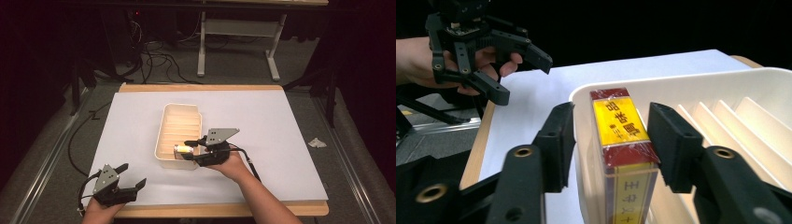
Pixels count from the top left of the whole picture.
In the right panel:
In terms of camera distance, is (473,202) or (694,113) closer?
(473,202)

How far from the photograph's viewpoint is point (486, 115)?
1.027 feet

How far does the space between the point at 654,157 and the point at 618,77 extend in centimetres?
30.7

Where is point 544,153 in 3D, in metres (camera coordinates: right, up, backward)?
(-0.018, -0.016, -0.075)

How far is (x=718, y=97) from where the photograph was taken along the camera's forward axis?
0.739 feet

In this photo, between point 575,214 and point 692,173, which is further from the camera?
point 575,214

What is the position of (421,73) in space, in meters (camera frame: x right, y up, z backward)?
(-0.220, 0.049, -0.258)

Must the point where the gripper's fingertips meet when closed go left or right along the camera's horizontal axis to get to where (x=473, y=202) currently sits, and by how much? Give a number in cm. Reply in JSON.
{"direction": "left", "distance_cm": 4.8}

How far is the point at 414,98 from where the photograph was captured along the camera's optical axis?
114.6 centimetres

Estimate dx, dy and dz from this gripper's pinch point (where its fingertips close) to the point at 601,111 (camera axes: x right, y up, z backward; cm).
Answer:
(-0.4, 0.7, -0.9)

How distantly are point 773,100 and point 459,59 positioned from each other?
346 mm

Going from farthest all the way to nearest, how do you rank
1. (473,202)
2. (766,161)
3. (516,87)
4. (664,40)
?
1. (664,40)
2. (516,87)
3. (766,161)
4. (473,202)

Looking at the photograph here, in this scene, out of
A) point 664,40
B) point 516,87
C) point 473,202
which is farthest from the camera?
point 664,40

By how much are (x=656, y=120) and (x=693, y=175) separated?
28 mm

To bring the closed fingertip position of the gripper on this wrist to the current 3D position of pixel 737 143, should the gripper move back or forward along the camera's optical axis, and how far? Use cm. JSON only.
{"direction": "forward", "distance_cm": 6.6}

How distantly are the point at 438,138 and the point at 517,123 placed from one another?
3.877ft

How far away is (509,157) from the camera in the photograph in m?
0.07

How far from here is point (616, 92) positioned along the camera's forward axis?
14.6 cm

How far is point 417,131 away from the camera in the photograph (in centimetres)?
121.8

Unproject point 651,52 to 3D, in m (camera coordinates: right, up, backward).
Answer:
(0.331, 0.338, -1.160)

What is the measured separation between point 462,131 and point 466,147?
0.517 feet

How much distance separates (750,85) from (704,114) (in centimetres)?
6.5

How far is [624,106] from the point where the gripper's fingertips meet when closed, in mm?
21

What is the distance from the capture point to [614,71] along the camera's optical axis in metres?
0.40

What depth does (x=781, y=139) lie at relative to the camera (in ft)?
0.63

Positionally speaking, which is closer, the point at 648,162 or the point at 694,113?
the point at 648,162

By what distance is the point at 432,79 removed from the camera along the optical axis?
0.891ft
